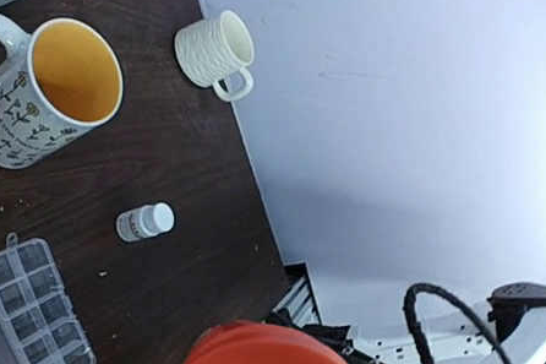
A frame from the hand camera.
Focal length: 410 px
Is the bottle at (149, 219)'s pixel column index in the image lower than the lid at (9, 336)'s?
Answer: No.
If you pan a magnifier upward starting at the photo's bottom edge, which of the bottle at (149, 219) or the lid does it pass over first?
Answer: The lid.
To centre the bottle at (149, 219) in the photo, should the bottle at (149, 219) be slid left or right, as seen from the camera?
Answer: Right.
In a largest-first ranking, would it be wrong to place the bottle at (149, 219) behind the lid?
Answer: No.
Should the camera pan right to bring the lid to the centre of the shot?
Answer: No.
